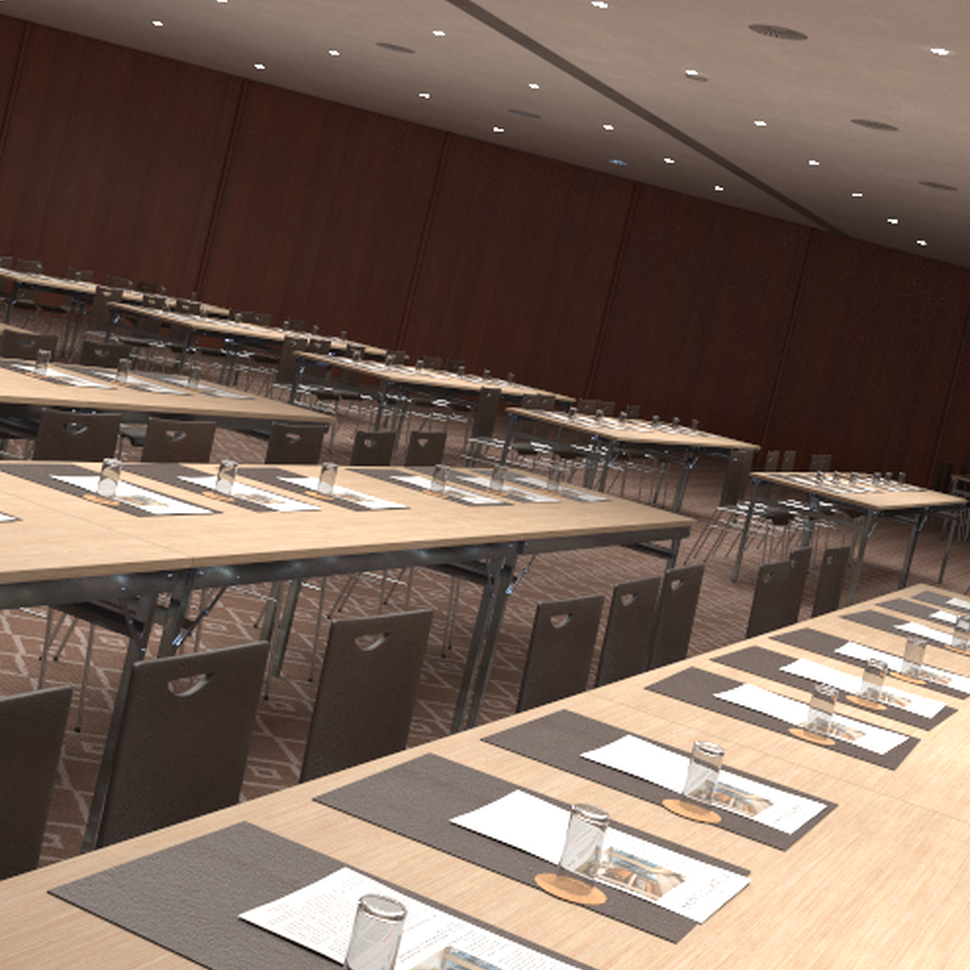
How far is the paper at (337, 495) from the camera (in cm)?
619.0
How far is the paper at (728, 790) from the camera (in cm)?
323.9
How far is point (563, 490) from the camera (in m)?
8.190
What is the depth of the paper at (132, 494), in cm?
503.4
